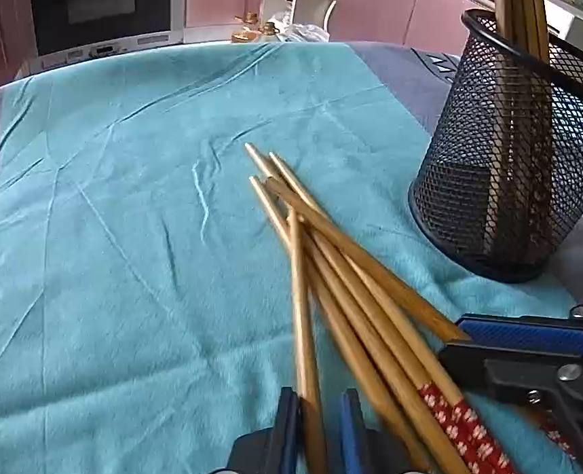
> Which has the larger distance to the camera, the spot at pixel (108, 376) or the spot at pixel (367, 165)?
The spot at pixel (367, 165) is the farther one.
> Say which is more distant from the camera: the spot at pixel (542, 180) or the spot at pixel (132, 442).
That's the spot at pixel (542, 180).
> How far off is the spot at pixel (7, 174) from whoever took this picture?
Estimated at 182 mm.
> Range to the spot at pixel (284, 263)?
About 163 mm.
> How far off is the spot at pixel (148, 257) from whoever took this picture?
Maybe 156 mm.
